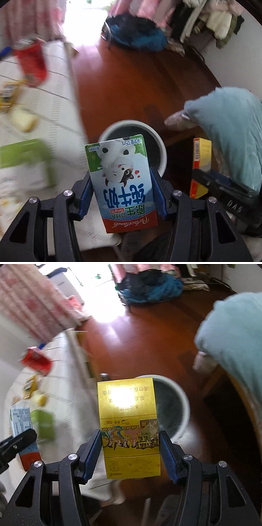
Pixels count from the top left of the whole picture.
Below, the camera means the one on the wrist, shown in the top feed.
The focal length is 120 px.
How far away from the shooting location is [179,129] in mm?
519

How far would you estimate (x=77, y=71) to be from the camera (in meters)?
0.766

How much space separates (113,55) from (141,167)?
3.536 ft

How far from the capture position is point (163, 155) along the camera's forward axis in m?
0.457

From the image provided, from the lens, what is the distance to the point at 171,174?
74.0cm

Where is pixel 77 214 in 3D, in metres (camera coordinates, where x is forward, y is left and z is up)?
(0.058, 0.031, -0.050)

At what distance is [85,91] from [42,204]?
776 millimetres

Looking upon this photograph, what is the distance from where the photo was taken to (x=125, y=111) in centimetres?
77.4

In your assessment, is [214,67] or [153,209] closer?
[153,209]

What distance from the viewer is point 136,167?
0.097 meters

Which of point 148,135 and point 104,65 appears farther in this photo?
point 104,65

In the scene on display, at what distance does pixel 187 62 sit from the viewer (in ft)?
4.219

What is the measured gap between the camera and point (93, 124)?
686mm

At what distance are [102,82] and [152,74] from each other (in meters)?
0.442

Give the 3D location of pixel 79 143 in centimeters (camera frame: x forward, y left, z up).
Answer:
(21.9, 9.6, -2.4)

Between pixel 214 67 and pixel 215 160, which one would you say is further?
pixel 214 67

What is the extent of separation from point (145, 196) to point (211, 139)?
35.5 centimetres
